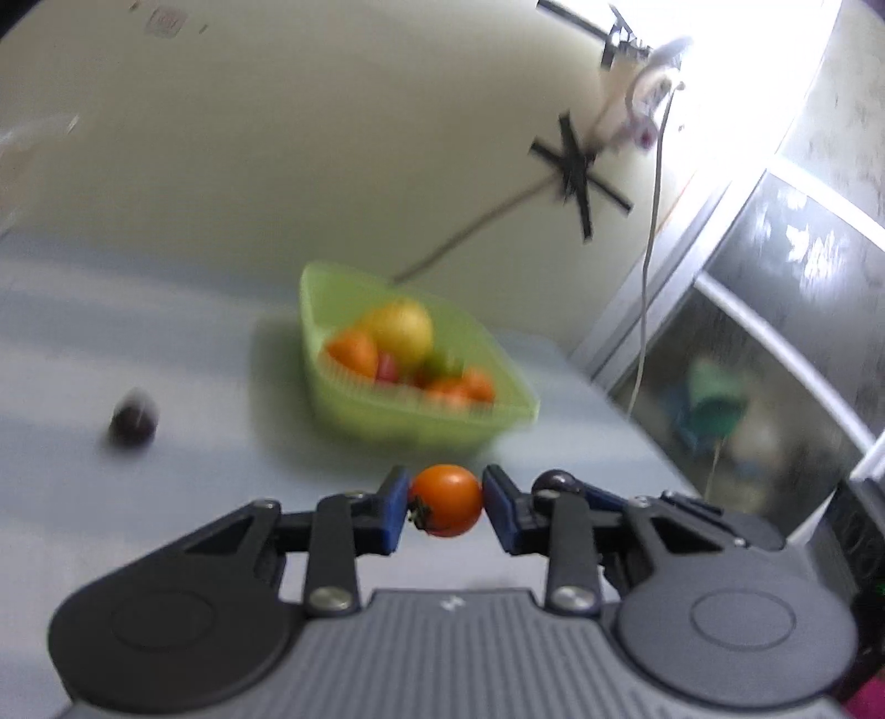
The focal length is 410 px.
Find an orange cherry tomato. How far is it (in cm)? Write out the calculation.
Position in the image: (443, 495)
Opposite edges: (445, 464), (445, 537)
Apparent size = 537 - 464 = 73 px
Actual size ≈ 2.5 cm
Depth = focal length * actual size / apparent size = 410 * 2.5 / 73 = 14.0 cm
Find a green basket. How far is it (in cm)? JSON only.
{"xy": [336, 295], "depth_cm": 34.3}
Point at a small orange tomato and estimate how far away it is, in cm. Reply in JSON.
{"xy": [480, 387], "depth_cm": 31.3}
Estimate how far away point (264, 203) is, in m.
0.345
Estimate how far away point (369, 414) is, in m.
0.235
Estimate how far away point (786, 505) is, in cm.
47.2
